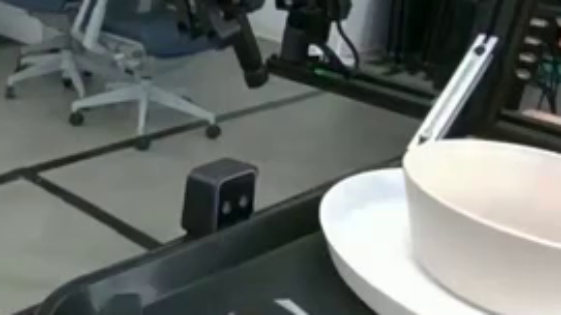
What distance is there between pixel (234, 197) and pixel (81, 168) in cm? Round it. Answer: Approx. 193 cm
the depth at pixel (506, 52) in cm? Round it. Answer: Approx. 78 cm
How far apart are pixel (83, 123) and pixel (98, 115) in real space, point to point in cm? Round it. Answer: Approx. 11 cm
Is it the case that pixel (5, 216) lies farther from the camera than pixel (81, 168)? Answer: Nope
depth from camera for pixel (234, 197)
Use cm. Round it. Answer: Approx. 45 cm
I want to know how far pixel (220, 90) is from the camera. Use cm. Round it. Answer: Approx. 334 cm
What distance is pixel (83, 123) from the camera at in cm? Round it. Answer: Approx. 268 cm
